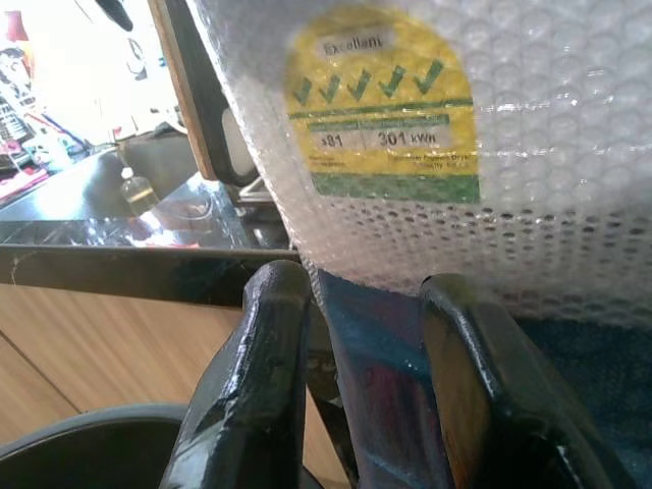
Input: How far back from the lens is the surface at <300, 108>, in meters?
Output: 0.18 meters
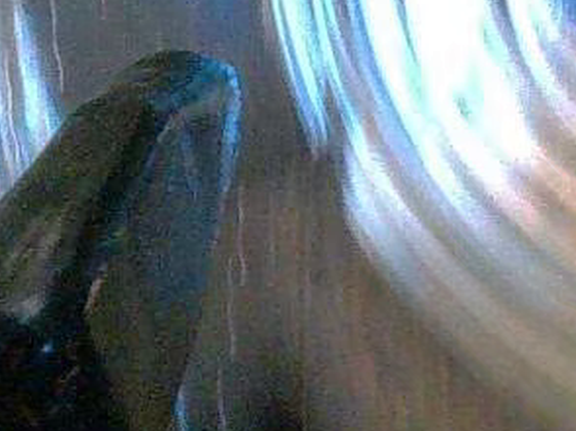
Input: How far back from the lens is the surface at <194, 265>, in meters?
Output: 0.09 meters
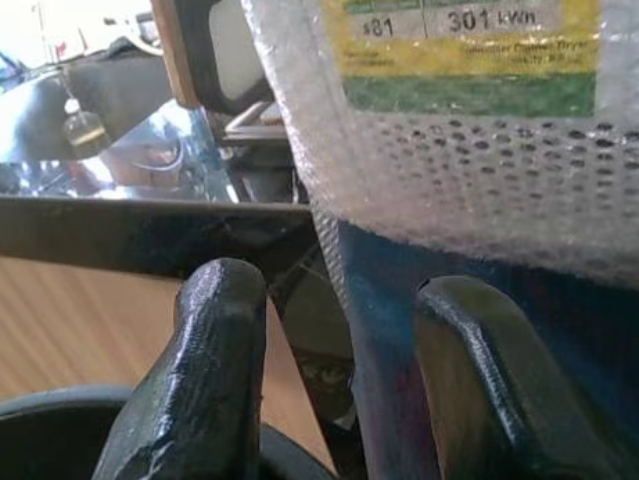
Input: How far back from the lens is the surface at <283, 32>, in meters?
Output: 0.20 meters
